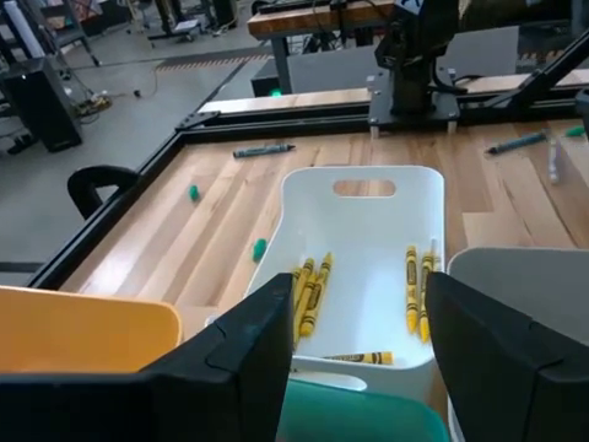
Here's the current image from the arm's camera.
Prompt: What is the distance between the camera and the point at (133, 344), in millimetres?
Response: 295

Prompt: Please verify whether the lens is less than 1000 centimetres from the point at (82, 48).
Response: yes

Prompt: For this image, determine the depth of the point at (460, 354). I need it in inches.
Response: 3.2

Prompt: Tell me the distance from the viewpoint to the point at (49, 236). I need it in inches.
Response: 86.8

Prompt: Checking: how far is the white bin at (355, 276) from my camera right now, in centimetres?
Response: 35.9

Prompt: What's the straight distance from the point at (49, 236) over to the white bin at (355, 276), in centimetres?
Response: 228.4

